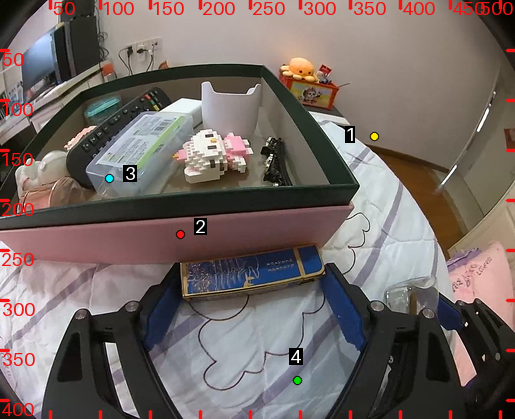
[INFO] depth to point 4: 7.7 cm
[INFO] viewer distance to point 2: 8.5 cm
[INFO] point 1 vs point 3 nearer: point 3
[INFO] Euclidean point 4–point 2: 9.9 cm
